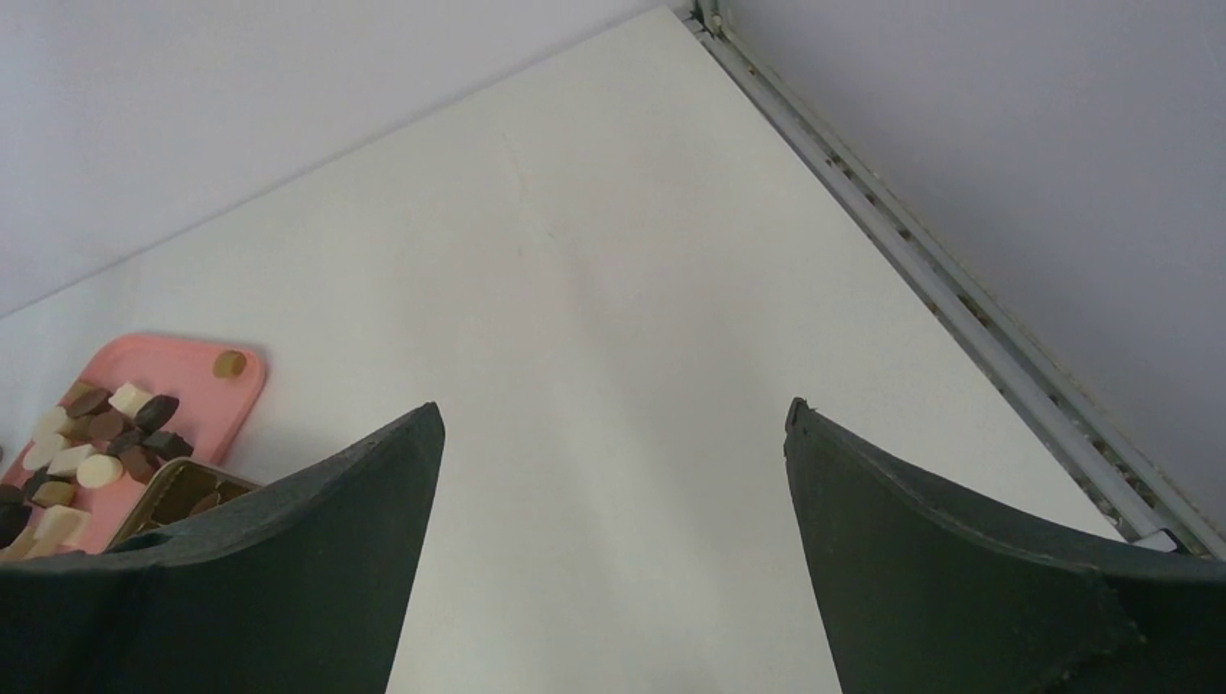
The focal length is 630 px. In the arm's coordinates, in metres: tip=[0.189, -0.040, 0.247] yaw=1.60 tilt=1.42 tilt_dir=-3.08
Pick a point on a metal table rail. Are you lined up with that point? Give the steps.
Metal table rail: pixel (941, 289)
Spot straight below the gripper: (720, 586)
Error right in the picture: about 0.177 m
Error up in the picture: about 0.207 m
Picture right, in the arm's axes = (cos(yaw), sin(yaw)) = (cos(1.60), sin(1.60)) = (-0.029, 1.000)
Picture up, in the arm's axes = (-sin(yaw), cos(yaw)) = (-1.000, -0.029)
Move = error right * picture right + error up * picture up = 0.177 * (-0.029, 1.000) + 0.207 * (-1.000, -0.029) = (-0.212, 0.171) m
Target = tip + move = (0.189, -0.040) + (-0.212, 0.171) = (-0.023, 0.131) m
Length of the move = sqrt((-0.212)^2 + 0.171^2) = 0.272 m
Lined up (within 0.02 m)? 0.272 >= 0.02, so no
